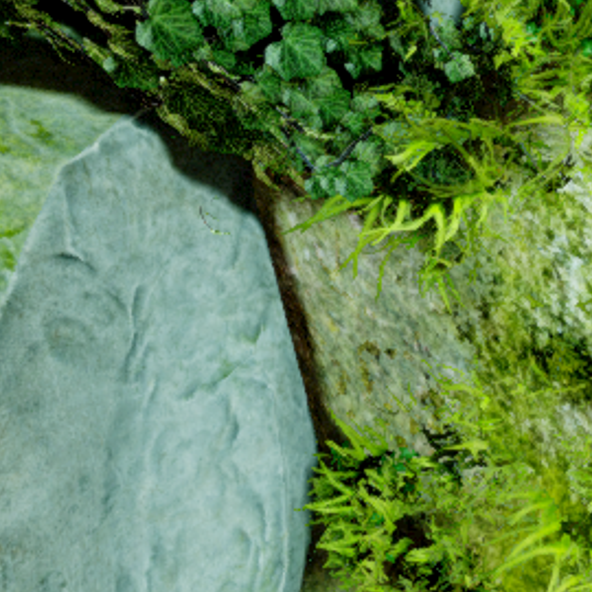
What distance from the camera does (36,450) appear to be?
260 cm

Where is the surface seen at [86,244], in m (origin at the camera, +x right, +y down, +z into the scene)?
(-0.77, -0.21, 2.69)

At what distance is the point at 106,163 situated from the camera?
8.88 ft

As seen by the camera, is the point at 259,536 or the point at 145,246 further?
the point at 259,536

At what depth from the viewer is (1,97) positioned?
2.71 meters

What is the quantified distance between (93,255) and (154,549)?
127 cm

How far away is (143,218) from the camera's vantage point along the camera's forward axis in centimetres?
286

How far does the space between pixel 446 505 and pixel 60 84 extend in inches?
90.8

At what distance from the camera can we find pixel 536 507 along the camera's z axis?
9.23 ft

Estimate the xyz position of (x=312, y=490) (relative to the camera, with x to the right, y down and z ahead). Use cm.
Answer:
(10, 96, 364)

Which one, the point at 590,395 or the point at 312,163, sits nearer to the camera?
the point at 312,163

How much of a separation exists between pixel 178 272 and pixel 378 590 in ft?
5.31

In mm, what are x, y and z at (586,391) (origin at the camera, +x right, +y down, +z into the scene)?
(1174, 374, 2768)

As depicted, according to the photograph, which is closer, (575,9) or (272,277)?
(575,9)

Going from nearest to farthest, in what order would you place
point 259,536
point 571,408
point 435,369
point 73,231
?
point 73,231
point 571,408
point 435,369
point 259,536

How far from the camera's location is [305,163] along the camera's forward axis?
2467 mm

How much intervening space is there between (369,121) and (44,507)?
1796 millimetres

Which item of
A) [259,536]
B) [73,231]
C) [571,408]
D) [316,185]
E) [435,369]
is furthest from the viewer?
[259,536]

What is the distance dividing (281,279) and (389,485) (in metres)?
1.07

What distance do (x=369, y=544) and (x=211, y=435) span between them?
0.83m

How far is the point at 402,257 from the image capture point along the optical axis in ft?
9.87

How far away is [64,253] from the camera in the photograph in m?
2.62

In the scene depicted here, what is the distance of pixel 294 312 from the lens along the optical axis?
3.42 meters
